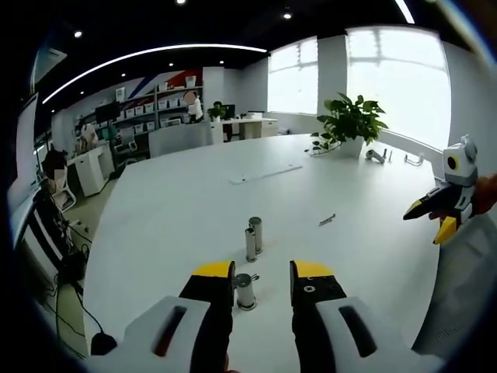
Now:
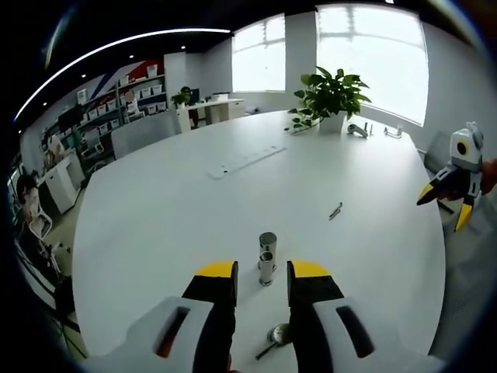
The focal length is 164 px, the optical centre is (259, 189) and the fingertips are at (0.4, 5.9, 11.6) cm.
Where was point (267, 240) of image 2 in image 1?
[254, 222]
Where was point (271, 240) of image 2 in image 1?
[256, 222]
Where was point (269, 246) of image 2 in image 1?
[255, 227]
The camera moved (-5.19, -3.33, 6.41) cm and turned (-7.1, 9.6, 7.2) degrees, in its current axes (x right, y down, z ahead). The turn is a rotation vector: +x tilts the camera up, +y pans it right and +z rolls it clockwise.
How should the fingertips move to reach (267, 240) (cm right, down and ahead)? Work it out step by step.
In image 1: (254, 222)
Lens distortion: small
Corrected for the turn = (254, 222) rotated by (7.1, -9.6, -7.2) degrees = (229, 204)
Shift in x = 229 − 267 = -38 px
Pixels from centre = 229 − 259 = -30 px
Depth = (focal length × move right − pixels from centre × move ahead) / shift = (164 × (-5.19) − (-30) × 6.41) / (-38) = (-851.16 − (-192.3)) / (-38) = -658.86 / (-38) = 17.3 cm
Right of the camera ≈ 0.9 cm
Down from the camera ≈ 5.6 cm
From the fingertips = (right, down, depth) − fingertips = (0.9, 5.6, 17.3) − (0.4, 5.9, 11.6) = (0.5, -0.3, 5.7) cm
Would closing now pinch that exact spot? no
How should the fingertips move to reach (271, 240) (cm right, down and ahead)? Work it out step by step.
In image 1: (256, 222)
Lens distortion: small
Corrected for the turn = (256, 222) rotated by (7.1, -9.6, -7.2) degrees = (231, 203)
Shift in x = 231 − 271 = -40 px
Pixels from centre = 231 − 259 = -28 px
Depth = (focal length × move right − pixels from centre × move ahead) / shift = (164 × (-5.19) − (-28) × 6.41) / (-40) = (-851.16 − (-179.48)) / (-40) = -671.68 / (-40) = 16.8 cm
Right of the camera ≈ 1.2 cm
Down from the camera ≈ 5.4 cm
From the fingertips = (right, down, depth) − fingertips = (1.2, 5.4, 16.8) − (0.4, 5.9, 11.6) = (0.8, -0.5, 5.2) cm
Would closing now pinch that exact spot? no
